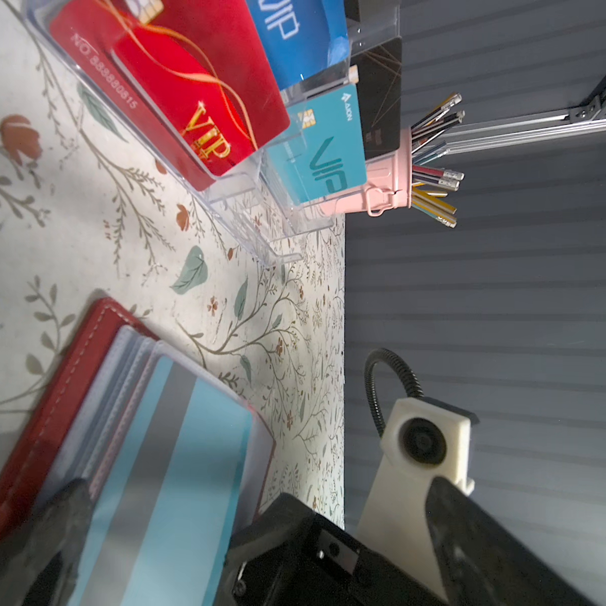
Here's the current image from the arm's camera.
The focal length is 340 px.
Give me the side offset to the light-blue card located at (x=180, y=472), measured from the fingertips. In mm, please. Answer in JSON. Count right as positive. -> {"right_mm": -25}
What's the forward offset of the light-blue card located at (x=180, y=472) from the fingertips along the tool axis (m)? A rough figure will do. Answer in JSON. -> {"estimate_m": 0.02}
